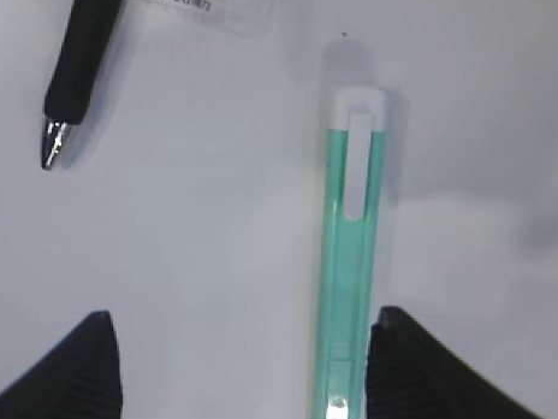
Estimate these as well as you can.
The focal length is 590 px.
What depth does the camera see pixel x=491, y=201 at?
17.9 cm
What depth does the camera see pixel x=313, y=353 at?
19.3 cm
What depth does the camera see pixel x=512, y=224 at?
18.1 cm
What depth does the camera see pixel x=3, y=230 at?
18.0 cm
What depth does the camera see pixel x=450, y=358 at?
9.9 cm
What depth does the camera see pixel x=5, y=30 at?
16.3 cm
